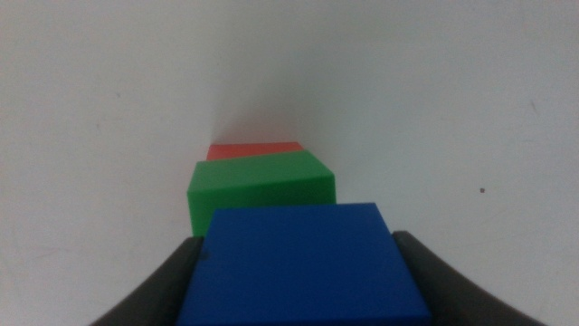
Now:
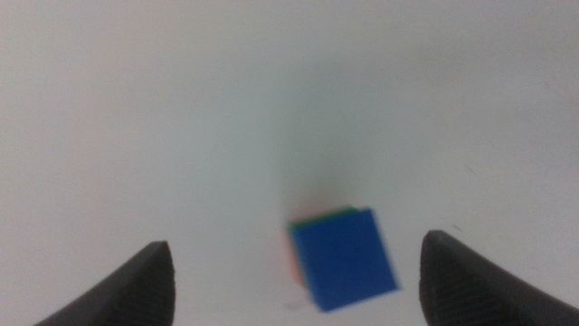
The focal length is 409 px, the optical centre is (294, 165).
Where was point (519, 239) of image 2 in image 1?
[557, 208]
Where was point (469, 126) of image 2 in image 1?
[552, 14]
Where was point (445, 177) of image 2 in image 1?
[485, 95]
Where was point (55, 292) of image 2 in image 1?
out of view
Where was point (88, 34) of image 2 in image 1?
out of view
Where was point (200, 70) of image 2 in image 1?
out of view
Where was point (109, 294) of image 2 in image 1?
on the gripper
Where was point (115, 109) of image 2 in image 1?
out of view
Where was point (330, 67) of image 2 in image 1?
out of view
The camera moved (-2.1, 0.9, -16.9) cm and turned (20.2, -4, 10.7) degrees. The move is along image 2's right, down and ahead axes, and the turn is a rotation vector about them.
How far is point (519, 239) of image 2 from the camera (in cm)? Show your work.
Match in image 1: (557, 208)
Lens distortion: small
Corrected for the turn = (557, 208) rotated by (-20.2, 4, -10.7) degrees = (643, 309)
Parallax in x = 643 - 519 = 124 px
Pixels from centre = 643 - 294 = 349 px
Depth = (focal length * move right - pixels from centre * move ahead) / parallax = (409 * (-2.1) - 349 * (-16.9)) / 124 = (-858.9 - (-5898.1)) / 124 = 5039.2 / 124 = 40.6 cm
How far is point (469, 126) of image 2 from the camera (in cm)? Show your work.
Match in image 1: (552, 14)
Lens distortion: small
Corrected for the turn = (552, 14) rotated by (-20.2, 4, -10.7) degrees = (551, 116)
Parallax in x = 551 - 469 = 82 px
Pixels from centre = 551 - 294 = 257 px
Depth = (focal length * move right - pixels from centre * move ahead) / parallax = (409 * (-2.1) - 257 * (-16.9)) / 82 = (-858.9 - (-4343.3)) / 82 = 3484.4 / 82 = 42.5 cm
